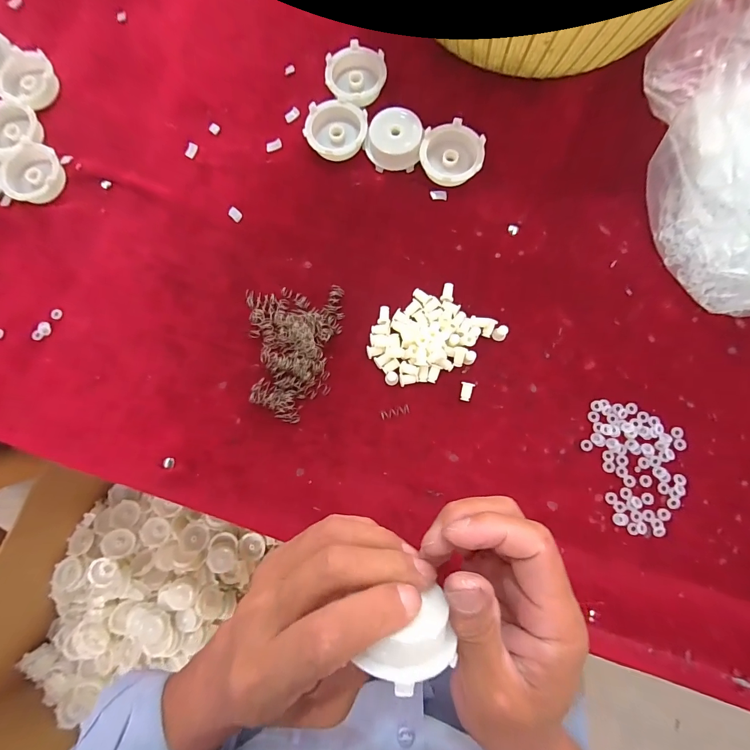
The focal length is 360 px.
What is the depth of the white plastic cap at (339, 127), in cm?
34.6
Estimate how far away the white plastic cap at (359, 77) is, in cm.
35.5
